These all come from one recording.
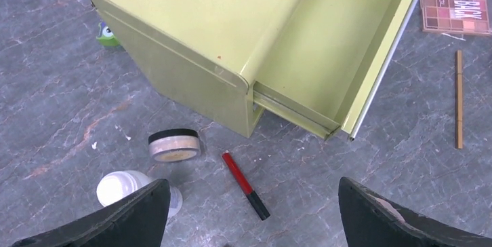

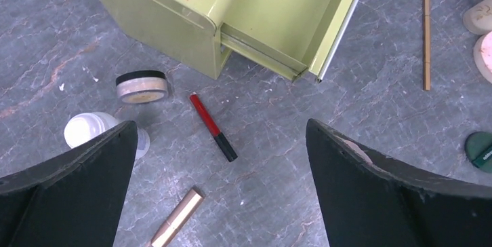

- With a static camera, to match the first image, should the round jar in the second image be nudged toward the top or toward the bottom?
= toward the bottom
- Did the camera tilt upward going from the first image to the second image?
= no
